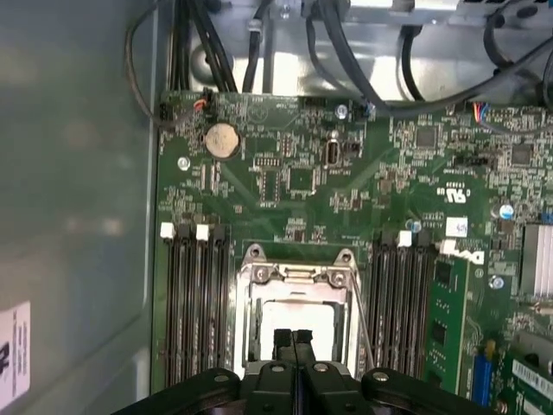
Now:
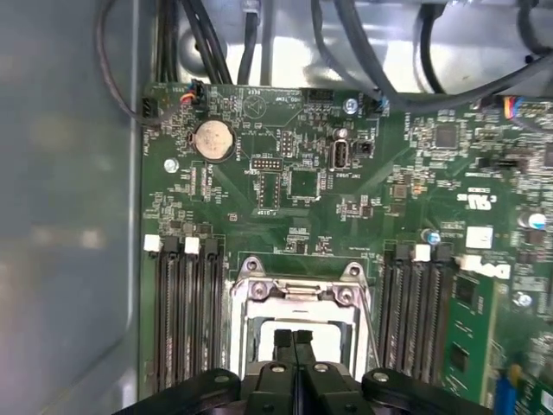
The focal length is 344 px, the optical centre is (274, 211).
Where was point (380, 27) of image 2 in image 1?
[367, 44]
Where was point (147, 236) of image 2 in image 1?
[163, 224]
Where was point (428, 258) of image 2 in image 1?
[410, 243]
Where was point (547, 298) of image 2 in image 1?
[518, 282]
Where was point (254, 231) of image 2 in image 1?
[256, 221]
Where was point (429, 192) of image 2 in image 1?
[412, 187]
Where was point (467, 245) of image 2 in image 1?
[447, 234]
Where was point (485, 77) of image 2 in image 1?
[458, 86]
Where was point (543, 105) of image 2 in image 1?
[509, 111]
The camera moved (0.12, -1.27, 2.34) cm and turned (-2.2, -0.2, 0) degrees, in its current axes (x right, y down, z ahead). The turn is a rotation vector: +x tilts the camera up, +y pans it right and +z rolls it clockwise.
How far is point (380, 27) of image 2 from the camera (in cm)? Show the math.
Same point in image 1: (367, 44)
Lens distortion: small
With the camera's turn undone = (367, 44) rotated by (2.2, 0.2, 0) degrees = (370, 27)
Parallax in x = 370 − 380 = -10 px
Pixels from centre = 370 − 274 = 96 px
Depth = (focal length × move right − pixels from centre × move ahead) / parallax = (344 × 0.12 − 96 × 2.34) / (-10) = (41.28 − 224.64) / (-10) = -183.36 / (-10) = 18.3 cm
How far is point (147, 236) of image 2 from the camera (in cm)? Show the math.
Same point in image 1: (163, 224)
Lens distortion: small
With the camera's turn undone = (163, 224) rotated by (2.2, 0.2, 0) degrees = (164, 211)
Parallax in y = 211 − 236 = -25 px
Pixels from centre = 211 − 211 = 0 px
Depth = (focal length × move down − pixels from centre × move ahead) / parallax = (344 × (-1.27) − 0 × 2.34) / (-25) = (-436.88 − 0) / (-25) = -436.88 / (-25) = 17.5 cm
